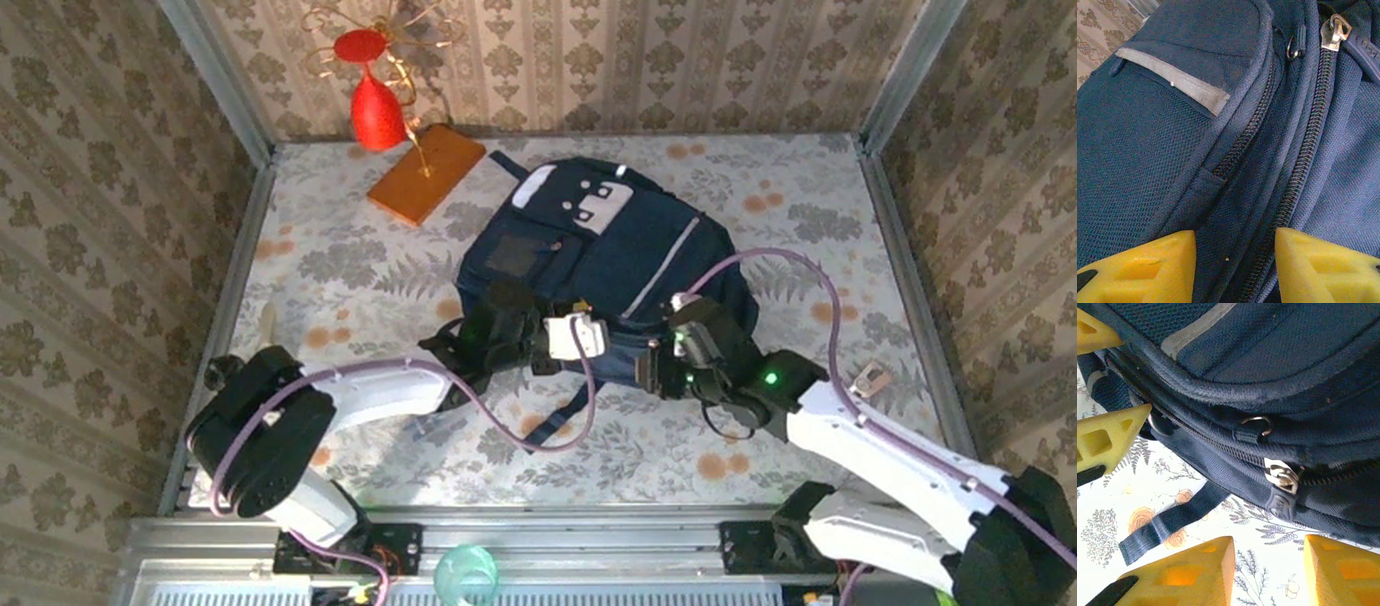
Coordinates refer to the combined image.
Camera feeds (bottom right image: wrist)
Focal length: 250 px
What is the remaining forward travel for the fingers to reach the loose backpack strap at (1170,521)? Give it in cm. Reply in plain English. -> The along-axis distance from the fingertips to the loose backpack strap at (1170,521) works out to 11 cm.
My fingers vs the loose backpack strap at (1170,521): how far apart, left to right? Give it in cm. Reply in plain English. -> The TCP must translate sideways to align with the loose backpack strap at (1170,521), by 9 cm to the left.
